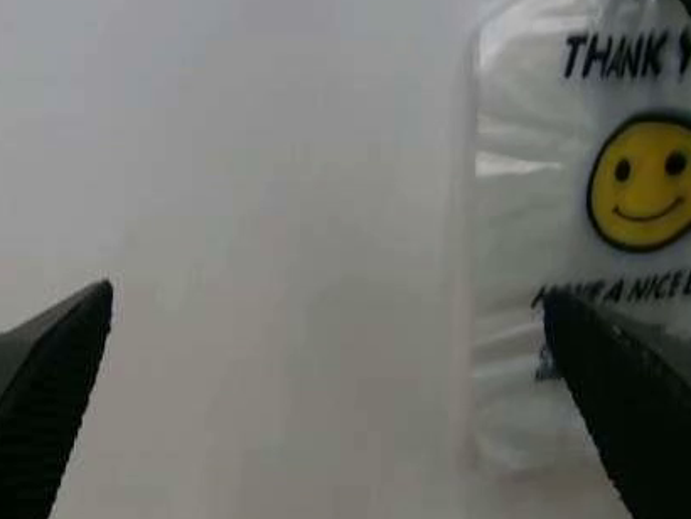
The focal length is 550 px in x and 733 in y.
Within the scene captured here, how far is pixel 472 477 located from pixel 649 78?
30.5 cm

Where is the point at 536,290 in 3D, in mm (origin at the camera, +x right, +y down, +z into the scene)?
(162, 21, 487)

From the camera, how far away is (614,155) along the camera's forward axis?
1.577 ft

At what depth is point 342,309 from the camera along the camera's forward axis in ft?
1.651

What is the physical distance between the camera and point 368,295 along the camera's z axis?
1.654 feet

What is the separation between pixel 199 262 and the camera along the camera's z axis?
1.573ft

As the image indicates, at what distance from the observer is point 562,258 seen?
485mm

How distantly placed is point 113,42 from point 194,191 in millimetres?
112

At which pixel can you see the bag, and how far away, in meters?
[641,245], 0.499 meters

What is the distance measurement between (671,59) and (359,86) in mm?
254

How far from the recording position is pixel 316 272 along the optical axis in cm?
49.4

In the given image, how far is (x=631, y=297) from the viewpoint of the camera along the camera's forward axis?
1.658ft

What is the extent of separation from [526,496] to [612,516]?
9.2cm

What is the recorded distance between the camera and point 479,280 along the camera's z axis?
48.1 cm

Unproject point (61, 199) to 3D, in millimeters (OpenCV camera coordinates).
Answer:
(-248, -40, 455)
